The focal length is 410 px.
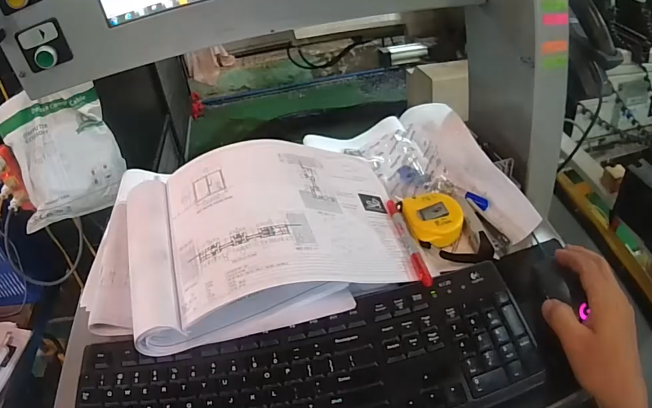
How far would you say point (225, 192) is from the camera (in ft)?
1.336

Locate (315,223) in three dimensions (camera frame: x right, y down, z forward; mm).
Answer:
(-10, 18, 399)

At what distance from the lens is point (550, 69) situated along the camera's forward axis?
0.444m

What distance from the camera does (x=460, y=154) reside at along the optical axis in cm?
54.2

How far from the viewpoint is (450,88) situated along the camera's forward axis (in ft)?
4.599

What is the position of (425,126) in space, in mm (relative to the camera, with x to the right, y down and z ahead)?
(154, -114, 606)

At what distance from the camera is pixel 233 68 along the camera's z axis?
3.793 meters

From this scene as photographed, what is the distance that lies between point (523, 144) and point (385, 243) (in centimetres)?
25.3

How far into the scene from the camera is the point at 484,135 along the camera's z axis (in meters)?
0.595

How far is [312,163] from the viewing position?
0.481m

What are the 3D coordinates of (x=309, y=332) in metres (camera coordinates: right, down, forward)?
(-0.012, 0.119, 0.370)

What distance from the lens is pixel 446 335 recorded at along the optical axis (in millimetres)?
355

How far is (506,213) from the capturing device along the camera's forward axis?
0.479 m
